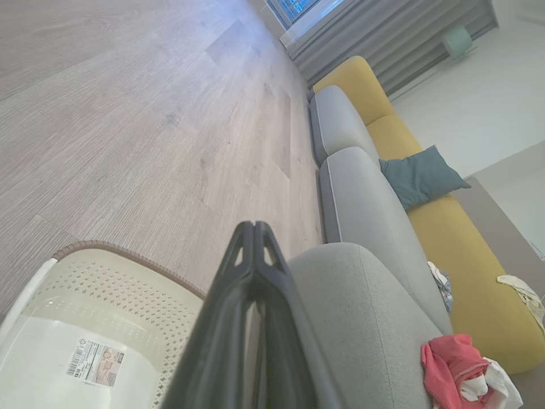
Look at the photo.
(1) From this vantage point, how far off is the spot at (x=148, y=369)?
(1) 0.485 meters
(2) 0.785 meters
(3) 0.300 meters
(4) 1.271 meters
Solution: 1
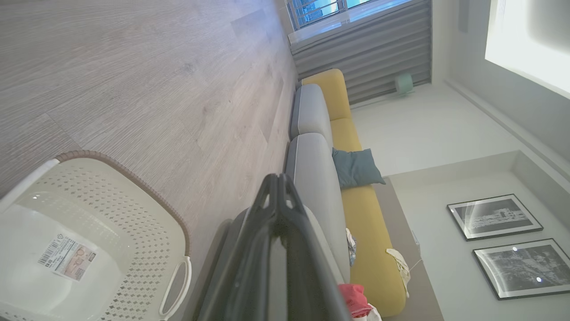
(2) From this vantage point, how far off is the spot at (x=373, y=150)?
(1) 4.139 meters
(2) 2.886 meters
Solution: 2
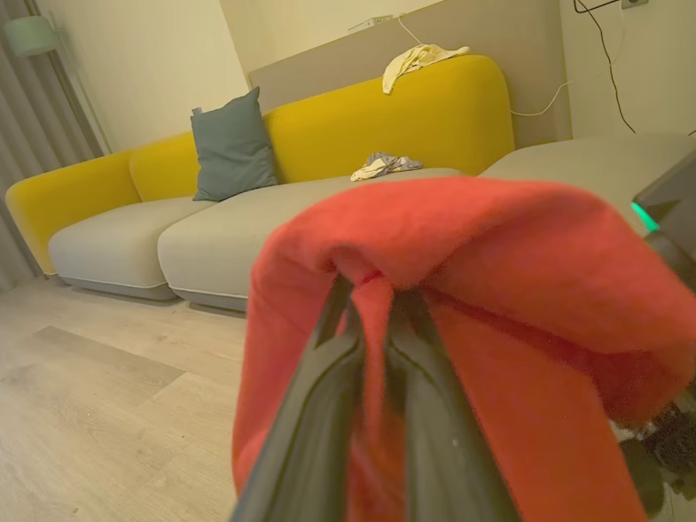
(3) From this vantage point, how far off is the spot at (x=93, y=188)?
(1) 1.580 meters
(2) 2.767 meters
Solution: 2
